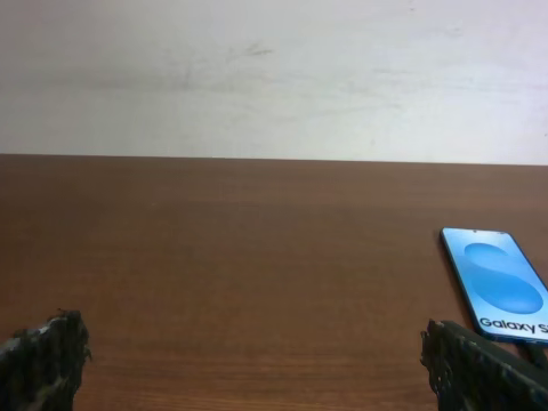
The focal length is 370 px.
How far must the end effector move forward until its tips are level with the phone in meters?
~0.174 m.
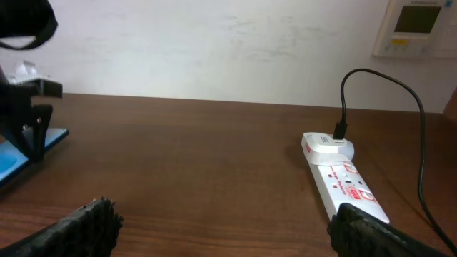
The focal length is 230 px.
How far must the end effector move forward until its tips are level with the white adapter at pixel (329, 153) in meters?
~0.227 m.
